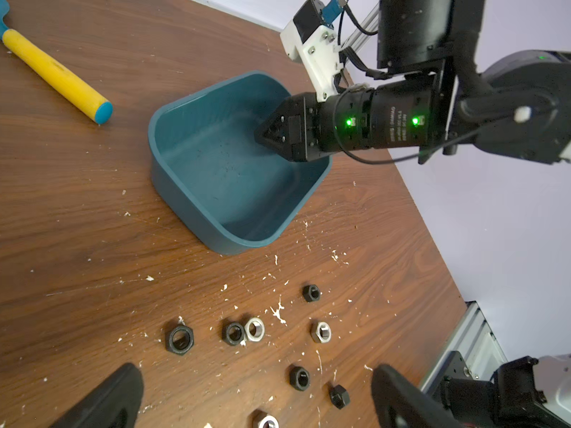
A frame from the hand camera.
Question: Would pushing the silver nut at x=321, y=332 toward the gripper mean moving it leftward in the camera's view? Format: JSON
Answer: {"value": "yes"}

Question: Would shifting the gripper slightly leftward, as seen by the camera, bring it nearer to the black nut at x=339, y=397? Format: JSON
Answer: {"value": "no"}

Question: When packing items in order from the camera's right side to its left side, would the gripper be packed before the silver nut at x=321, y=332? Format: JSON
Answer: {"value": "no"}

